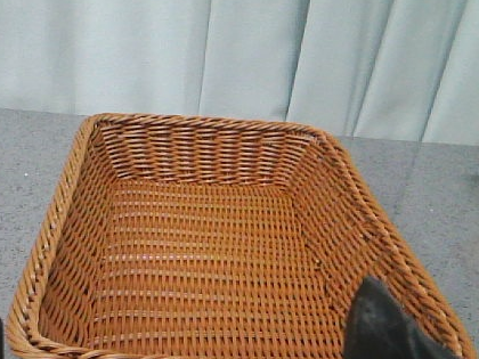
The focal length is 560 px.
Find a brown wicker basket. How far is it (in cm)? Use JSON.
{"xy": [214, 276], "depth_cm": 41.8}
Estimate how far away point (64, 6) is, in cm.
64.6
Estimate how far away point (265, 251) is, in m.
0.456
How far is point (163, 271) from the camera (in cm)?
41.8
